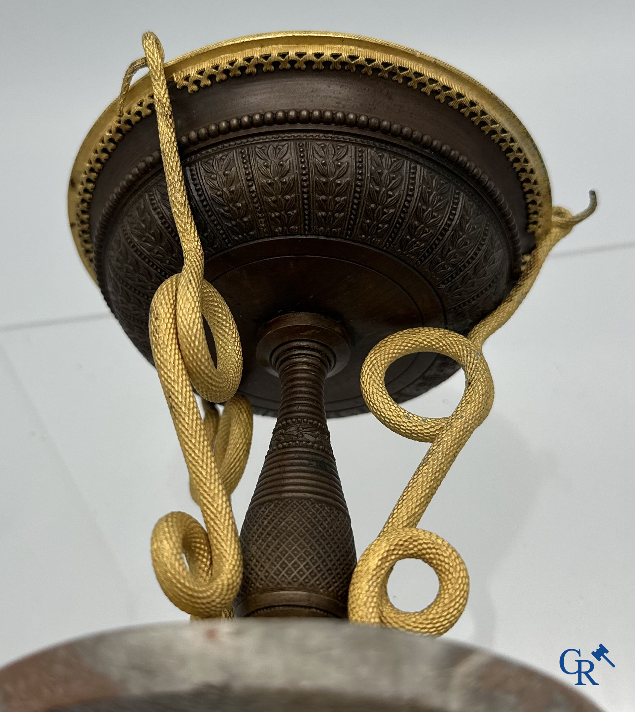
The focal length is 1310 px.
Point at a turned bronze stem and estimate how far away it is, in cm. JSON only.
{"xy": [298, 485], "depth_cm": 52.5}
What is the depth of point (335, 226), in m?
0.52
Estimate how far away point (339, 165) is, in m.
0.51
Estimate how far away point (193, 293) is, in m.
0.50
